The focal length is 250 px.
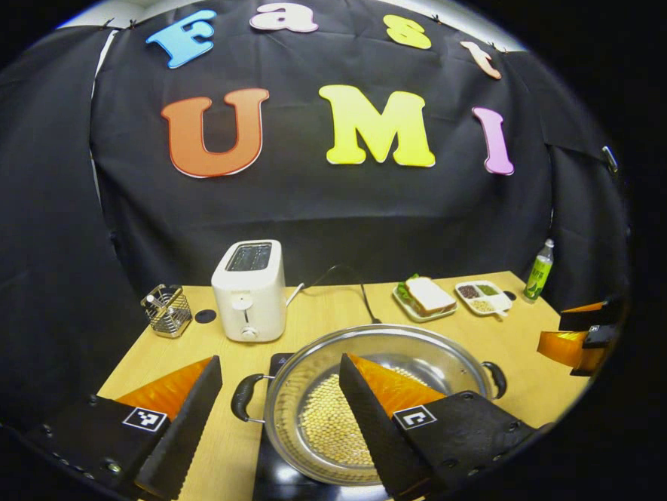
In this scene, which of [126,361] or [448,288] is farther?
[448,288]

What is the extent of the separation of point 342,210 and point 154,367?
2.132 ft

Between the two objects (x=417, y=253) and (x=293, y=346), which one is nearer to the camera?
(x=293, y=346)

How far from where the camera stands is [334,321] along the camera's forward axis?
21.02 inches

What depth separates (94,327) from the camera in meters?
0.419

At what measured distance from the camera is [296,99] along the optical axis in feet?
1.795

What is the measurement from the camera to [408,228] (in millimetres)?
752

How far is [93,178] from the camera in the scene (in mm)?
414

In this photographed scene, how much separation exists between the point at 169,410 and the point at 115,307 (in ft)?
2.549

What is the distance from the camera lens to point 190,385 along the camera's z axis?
0.284 ft

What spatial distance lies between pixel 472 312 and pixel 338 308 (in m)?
0.370

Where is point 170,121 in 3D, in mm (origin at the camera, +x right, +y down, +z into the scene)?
(-436, -437, 478)

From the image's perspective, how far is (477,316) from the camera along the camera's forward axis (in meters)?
0.539

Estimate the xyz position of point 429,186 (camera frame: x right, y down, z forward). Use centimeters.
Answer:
(31.7, -23.0, 71.5)

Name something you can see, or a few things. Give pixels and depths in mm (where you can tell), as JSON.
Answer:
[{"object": "small divided tray", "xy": [482, 296], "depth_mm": 594}, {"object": "pot", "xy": [324, 367]}, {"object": "boxy white toaster", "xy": [249, 290], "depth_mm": 381}, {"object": "flat black cooktop", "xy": [275, 488]}, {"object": "green bottle", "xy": [540, 270]}, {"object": "wire basket", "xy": [166, 311]}]

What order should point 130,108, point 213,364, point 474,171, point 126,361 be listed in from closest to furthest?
point 213,364
point 126,361
point 130,108
point 474,171

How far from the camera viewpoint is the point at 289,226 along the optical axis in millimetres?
679

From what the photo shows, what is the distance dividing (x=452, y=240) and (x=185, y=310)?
862mm
